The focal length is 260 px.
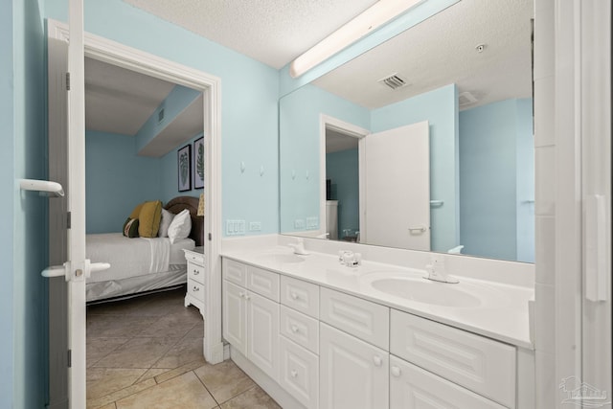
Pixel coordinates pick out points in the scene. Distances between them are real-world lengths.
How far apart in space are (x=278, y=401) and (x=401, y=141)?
1667 millimetres

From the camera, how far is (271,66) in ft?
7.57

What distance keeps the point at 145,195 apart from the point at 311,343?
5253mm

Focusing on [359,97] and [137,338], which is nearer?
[359,97]

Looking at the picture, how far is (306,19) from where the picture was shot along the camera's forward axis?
5.64ft

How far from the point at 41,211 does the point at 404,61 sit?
2.02 m

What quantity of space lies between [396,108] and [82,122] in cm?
148

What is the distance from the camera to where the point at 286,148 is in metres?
2.30

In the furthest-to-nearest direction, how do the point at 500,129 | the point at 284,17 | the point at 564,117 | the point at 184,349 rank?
the point at 184,349, the point at 284,17, the point at 500,129, the point at 564,117

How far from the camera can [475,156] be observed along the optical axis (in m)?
1.27

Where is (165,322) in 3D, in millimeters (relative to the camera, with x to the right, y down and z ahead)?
(-1413, 1178, 2619)

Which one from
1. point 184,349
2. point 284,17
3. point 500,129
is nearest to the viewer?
point 500,129

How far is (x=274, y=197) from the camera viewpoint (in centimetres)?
231

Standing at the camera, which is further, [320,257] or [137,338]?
[137,338]

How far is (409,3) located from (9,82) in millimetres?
1689

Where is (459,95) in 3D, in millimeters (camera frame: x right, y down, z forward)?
(778, -556, 1334)

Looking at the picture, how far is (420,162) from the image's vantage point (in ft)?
4.83

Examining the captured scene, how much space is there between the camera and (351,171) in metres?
1.84

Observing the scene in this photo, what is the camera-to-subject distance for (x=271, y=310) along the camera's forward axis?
1.47 meters

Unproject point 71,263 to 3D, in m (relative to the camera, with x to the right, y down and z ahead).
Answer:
(-0.79, 0.20, 0.88)

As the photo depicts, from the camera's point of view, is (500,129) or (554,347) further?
(500,129)

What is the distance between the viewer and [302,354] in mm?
1271

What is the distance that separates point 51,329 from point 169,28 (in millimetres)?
1912
